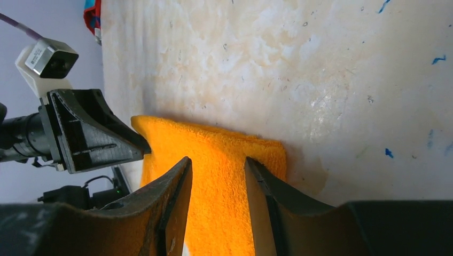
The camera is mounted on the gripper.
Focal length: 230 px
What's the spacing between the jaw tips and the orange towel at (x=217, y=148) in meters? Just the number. 0.020
